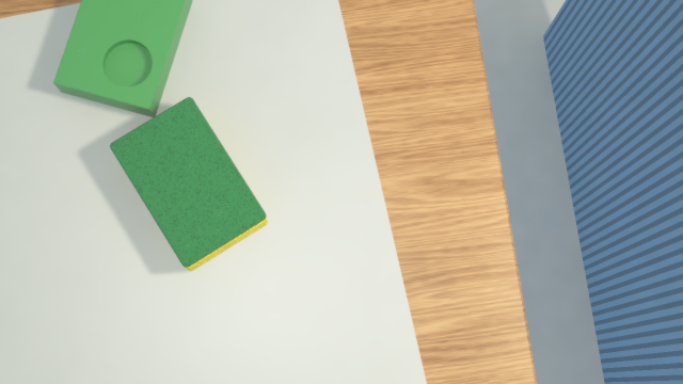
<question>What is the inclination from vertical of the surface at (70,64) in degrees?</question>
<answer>Approximately 90°</answer>
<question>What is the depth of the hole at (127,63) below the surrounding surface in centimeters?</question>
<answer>Approximately 0.7 cm</answer>
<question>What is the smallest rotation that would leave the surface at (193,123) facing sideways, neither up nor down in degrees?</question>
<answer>Approximately 90°</answer>
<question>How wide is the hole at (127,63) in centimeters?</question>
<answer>Approximately 3.8 cm</answer>
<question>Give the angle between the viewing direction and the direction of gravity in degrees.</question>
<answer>Approximately 11°</answer>
